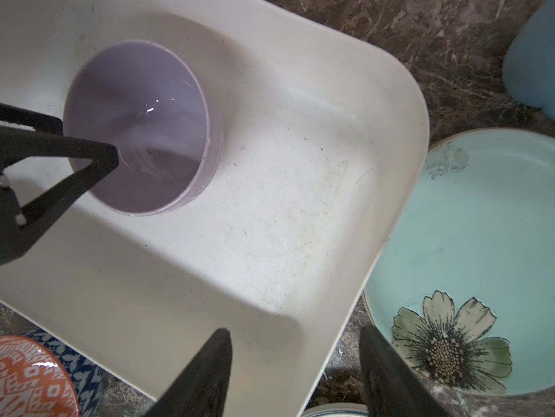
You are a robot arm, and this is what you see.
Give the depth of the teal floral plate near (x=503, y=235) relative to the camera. 6.9 inches
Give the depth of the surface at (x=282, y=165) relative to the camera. 8.5 inches
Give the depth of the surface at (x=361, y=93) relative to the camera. 6.8 inches
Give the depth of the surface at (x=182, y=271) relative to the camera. 9.7 inches
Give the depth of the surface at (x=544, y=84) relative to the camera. 5.4 inches
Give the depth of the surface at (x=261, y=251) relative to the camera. 8.9 inches
